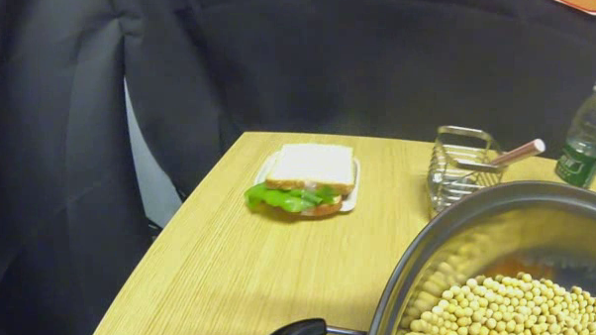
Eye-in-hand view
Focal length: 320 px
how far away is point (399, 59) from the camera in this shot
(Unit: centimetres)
Roughly 53.8cm.

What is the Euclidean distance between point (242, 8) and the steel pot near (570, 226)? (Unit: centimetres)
Roughly 62.8cm.

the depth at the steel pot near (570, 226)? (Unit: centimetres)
Roughly 15.1cm.

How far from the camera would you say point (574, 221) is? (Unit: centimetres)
Roughly 14.8cm.

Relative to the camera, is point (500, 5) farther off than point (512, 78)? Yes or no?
No.

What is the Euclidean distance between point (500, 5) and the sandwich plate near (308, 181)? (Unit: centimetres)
Roughly 49.2cm.

